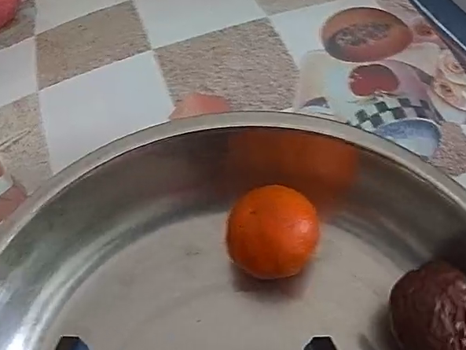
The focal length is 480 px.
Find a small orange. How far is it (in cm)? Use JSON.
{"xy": [274, 225], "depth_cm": 17.2}
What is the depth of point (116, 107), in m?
0.234
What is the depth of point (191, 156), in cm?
19.7
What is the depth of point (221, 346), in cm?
18.4
